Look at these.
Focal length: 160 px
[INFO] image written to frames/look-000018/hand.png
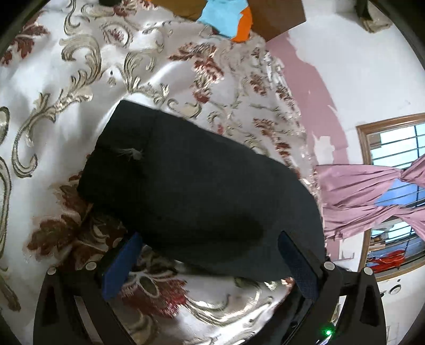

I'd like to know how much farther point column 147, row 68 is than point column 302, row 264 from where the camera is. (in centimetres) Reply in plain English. 6.3cm.
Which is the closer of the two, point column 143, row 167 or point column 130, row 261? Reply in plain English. The nearer one is point column 130, row 261.
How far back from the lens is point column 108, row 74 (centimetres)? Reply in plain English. Roughly 10.5cm.
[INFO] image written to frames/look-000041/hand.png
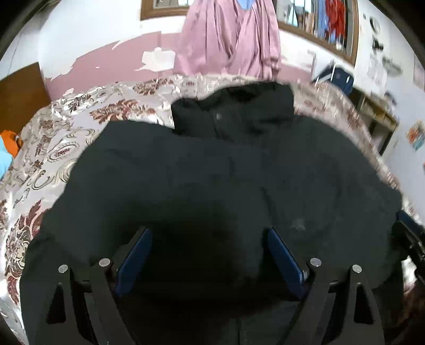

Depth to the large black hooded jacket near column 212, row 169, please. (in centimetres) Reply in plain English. Close to 16.4cm.
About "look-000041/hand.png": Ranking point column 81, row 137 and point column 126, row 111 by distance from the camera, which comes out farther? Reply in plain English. point column 126, row 111
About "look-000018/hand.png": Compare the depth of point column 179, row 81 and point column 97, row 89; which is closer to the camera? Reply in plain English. Point column 97, row 89.
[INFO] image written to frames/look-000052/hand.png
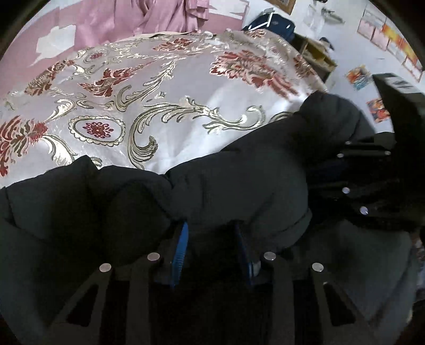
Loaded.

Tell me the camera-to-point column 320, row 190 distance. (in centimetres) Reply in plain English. Maybe 12.1cm.
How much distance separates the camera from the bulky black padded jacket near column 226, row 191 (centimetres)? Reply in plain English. The camera is 11.0cm from the bulky black padded jacket near column 226, row 191.
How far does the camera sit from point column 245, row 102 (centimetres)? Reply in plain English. Roughly 17.7cm.
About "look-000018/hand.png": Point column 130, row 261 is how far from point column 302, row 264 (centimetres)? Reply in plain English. Best guess: 10.2cm.
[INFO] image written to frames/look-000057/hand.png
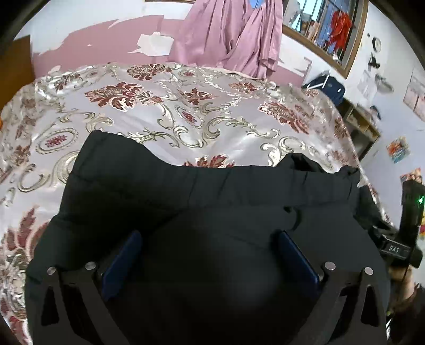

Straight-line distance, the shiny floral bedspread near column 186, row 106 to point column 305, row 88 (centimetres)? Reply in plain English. Close to 114.5cm.
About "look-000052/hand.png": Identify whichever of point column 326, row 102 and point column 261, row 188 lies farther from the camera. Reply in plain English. I think point column 326, row 102.
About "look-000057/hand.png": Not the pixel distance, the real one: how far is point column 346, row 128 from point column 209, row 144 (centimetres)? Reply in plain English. Roughly 85.3cm.
